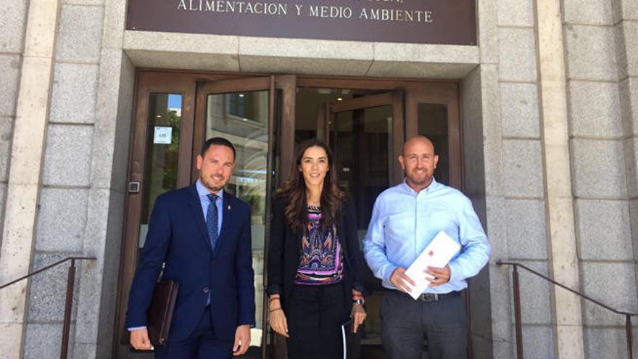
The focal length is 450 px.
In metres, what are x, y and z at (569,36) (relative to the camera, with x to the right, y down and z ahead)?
(2.56, -1.46, 4.64)

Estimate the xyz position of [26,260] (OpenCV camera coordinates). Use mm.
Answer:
(-2574, 708, 4000)

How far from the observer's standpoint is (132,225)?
459 cm

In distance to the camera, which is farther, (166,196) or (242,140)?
(242,140)

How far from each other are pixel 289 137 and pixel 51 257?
8.09 feet

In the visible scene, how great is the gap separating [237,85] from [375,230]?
243cm

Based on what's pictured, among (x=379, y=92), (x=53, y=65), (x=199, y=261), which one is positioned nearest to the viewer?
(x=199, y=261)

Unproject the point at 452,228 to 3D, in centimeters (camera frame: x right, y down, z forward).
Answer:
(92, 33, 313)

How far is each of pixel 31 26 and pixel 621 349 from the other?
6327 millimetres

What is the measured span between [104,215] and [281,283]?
6.90ft

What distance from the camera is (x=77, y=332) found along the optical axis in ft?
13.0

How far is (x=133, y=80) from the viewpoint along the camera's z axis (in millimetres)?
4762

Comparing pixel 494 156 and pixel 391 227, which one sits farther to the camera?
pixel 494 156

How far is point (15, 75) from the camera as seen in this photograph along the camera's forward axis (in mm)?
4223

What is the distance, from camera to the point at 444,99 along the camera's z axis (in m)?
5.05

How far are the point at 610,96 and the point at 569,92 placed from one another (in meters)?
0.42

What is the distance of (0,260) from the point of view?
3973mm

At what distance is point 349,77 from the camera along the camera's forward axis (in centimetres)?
505

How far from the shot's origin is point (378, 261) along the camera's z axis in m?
3.13

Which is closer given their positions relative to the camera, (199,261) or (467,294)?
(199,261)

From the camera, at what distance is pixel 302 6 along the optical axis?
15.3 feet

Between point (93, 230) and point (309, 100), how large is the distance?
404 centimetres

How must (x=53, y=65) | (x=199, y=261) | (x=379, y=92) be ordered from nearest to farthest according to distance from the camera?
(x=199, y=261) → (x=53, y=65) → (x=379, y=92)
